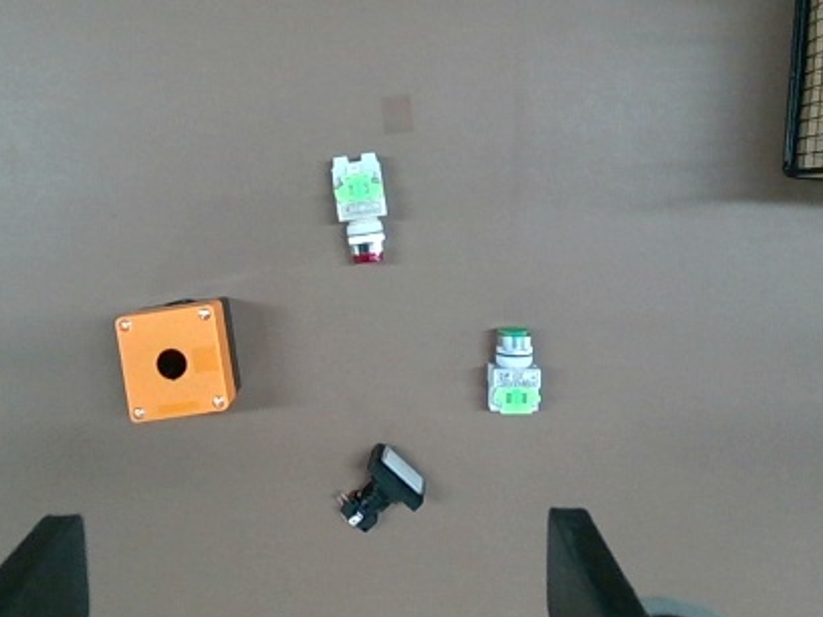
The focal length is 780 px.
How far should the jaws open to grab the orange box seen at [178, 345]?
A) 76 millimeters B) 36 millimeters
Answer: A)
